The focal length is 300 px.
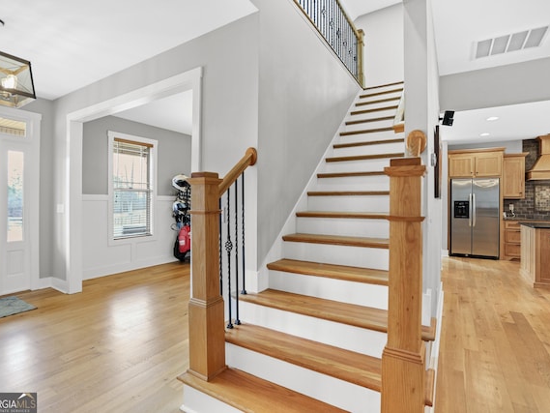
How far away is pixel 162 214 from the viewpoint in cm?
596

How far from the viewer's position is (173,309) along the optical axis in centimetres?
351

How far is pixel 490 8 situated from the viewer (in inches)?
107

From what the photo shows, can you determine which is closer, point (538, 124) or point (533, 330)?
point (533, 330)

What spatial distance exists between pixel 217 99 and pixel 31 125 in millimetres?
3427

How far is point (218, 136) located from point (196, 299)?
124cm

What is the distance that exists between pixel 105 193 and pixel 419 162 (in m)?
5.14

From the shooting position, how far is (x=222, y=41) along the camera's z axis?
7.73ft

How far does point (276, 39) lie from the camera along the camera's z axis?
7.83 ft

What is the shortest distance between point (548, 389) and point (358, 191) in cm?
195

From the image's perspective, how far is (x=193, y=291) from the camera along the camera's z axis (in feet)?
5.91

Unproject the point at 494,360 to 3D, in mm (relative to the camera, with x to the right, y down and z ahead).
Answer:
(1806, 1264, 2421)

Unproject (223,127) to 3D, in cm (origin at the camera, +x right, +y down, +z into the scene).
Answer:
(-39, -61, 235)

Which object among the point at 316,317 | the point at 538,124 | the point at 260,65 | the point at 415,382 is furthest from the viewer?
the point at 538,124

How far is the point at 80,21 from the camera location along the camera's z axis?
2.40 meters

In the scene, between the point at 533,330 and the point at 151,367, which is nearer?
the point at 151,367

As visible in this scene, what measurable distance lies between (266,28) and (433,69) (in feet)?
5.06

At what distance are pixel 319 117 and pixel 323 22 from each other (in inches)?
54.7

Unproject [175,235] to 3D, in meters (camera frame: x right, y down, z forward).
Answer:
(-2.02, 0.59, 6.21)

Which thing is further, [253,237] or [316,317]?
[253,237]

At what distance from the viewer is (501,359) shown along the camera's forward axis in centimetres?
243

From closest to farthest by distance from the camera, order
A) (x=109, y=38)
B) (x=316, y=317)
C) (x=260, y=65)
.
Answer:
(x=316, y=317) → (x=260, y=65) → (x=109, y=38)

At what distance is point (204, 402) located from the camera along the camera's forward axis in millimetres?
1732
